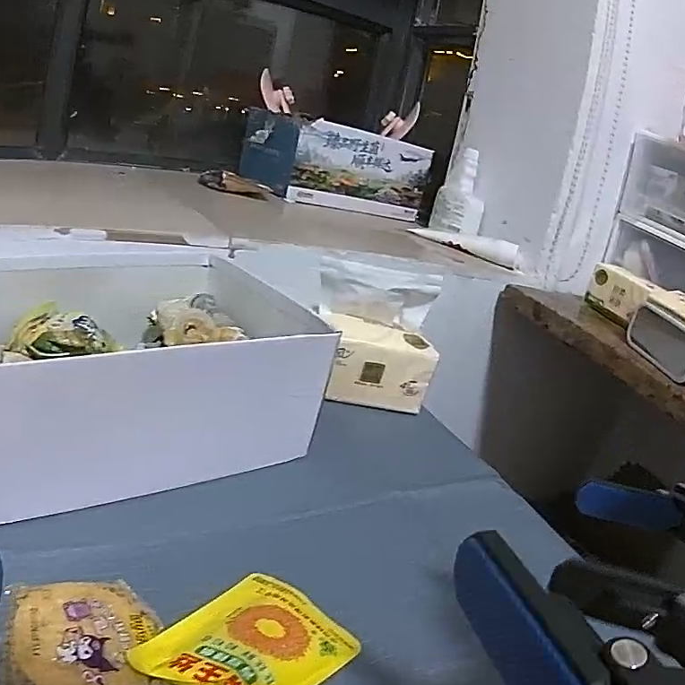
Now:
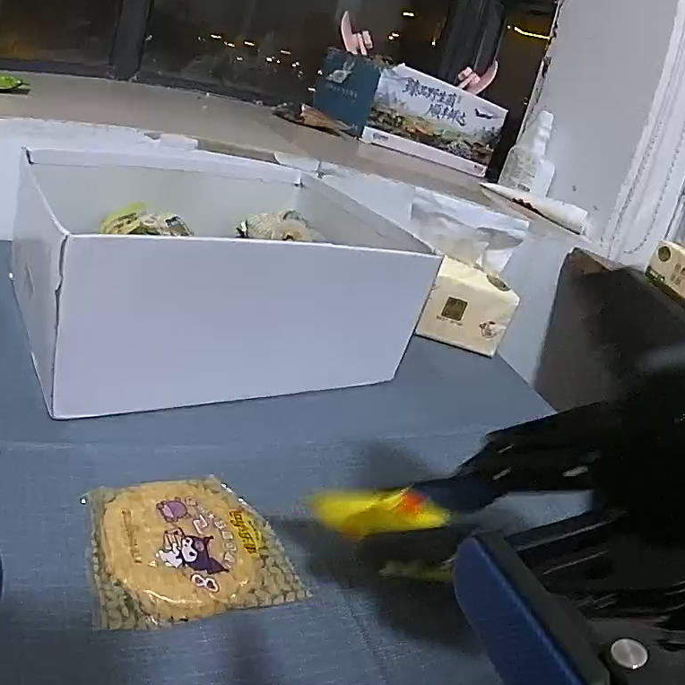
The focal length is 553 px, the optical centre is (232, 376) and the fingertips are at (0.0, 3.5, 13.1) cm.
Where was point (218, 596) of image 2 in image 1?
out of view
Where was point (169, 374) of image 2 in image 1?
[72, 480]
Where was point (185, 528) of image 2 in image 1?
[85, 628]
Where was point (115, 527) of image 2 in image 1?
[23, 622]
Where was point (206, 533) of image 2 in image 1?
[104, 633]
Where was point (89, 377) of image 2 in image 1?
out of view
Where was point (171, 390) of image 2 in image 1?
[77, 493]
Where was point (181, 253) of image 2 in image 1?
[69, 373]
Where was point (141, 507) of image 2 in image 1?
[49, 606]
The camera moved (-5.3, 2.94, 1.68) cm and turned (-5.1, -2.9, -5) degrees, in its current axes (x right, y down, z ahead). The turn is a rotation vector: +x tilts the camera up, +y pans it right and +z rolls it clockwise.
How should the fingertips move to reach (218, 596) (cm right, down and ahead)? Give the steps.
Same point in image 1: out of view, so can't triangulate
Estimated depth ≈ 23.2 cm
Right of the camera ≈ -0.6 cm
Down from the camera ≈ 9.8 cm
Offset = (right, down, depth) − fingertips = (-0.6, 9.8, 23.2) − (0.0, 3.5, 13.1) = (-0.6, 6.3, 10.1) cm
Between the fingers? no
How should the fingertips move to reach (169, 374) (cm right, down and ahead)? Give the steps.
Same point in image 1: (72, 480)
Lens distortion: too large to triangulate
Estimated depth ≈ 34.1 cm
Right of the camera = (x − centre x) × depth / focal length = (169 − 232) × 34.1 / 553 = -3.9 cm
Down from the camera = (y − centre y) × depth / focal length = (374 − 376) × 34.1 / 553 = -0.1 cm
Offset = (right, down, depth) − fingertips = (-3.9, -0.1, 34.1) − (0.0, 3.5, 13.1) = (-3.9, -3.6, 21.0) cm
Between the fingers? no
